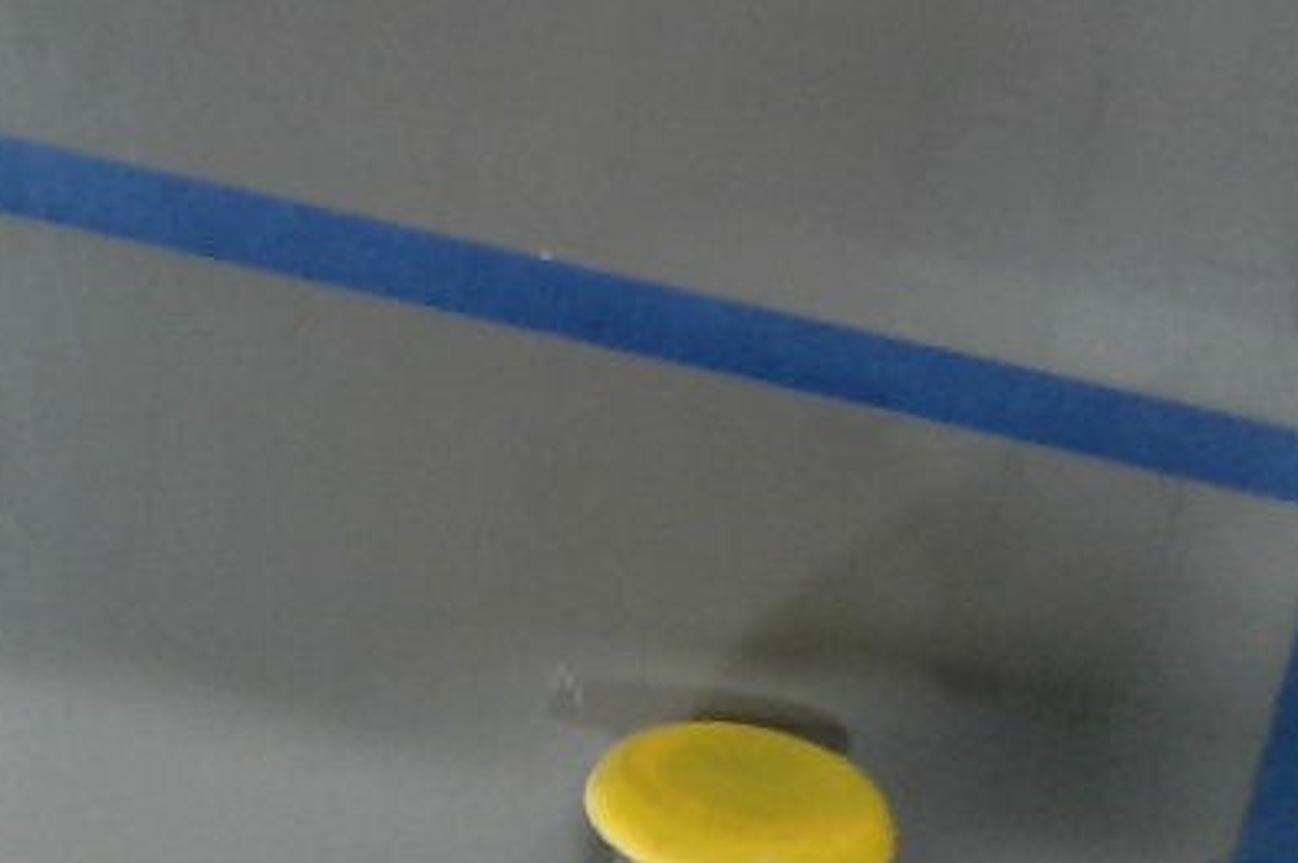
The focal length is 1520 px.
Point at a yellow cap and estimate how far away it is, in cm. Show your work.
Position in the image: (723, 808)
Opposite edges: (586, 800), (891, 826)
Apparent size = √((891 − 586)² + (826 − 800)²) = 306 px
Physical size ≈ 3.7 cm
Distance = focal length × physical size ÷ apparent size = 1520 × 3.7 ÷ 306 = 18.4 cm
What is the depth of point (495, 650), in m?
0.209
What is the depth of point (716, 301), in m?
0.204
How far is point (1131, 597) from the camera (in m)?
0.209
